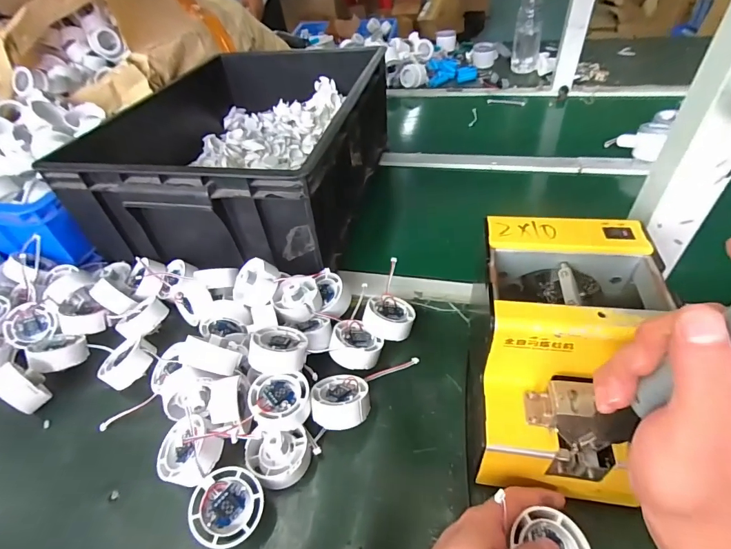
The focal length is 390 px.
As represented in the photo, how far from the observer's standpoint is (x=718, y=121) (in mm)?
276

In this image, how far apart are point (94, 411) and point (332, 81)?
0.648m

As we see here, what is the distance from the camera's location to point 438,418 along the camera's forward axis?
0.369m

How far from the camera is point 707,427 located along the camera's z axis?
150mm

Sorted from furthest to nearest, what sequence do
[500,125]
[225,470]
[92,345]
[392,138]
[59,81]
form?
[392,138] → [500,125] → [59,81] → [92,345] → [225,470]

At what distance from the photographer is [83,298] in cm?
47.2

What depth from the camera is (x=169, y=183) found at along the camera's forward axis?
0.430 metres

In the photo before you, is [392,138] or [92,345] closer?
[92,345]

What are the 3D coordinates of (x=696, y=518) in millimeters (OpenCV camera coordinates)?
(139, 102, 164)

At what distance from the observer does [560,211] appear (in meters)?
1.092

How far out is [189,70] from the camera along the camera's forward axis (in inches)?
28.99

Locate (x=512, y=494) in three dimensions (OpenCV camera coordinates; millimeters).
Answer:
(104, 156, 276)

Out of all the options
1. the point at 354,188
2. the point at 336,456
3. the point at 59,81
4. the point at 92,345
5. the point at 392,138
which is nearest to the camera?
the point at 336,456

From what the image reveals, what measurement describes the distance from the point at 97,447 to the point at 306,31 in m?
2.065

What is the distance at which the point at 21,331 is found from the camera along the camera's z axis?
1.490ft

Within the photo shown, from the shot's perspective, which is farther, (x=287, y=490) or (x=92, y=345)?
(x=92, y=345)

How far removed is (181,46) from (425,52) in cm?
65.3

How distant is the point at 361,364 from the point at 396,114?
3.222 ft

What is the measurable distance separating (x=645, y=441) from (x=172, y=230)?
1.709 ft

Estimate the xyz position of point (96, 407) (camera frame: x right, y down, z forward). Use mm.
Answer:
(-299, 147, 434)

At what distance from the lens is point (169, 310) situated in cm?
47.9

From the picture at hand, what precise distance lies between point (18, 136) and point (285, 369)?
0.518 metres

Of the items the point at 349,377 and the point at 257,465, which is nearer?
the point at 257,465
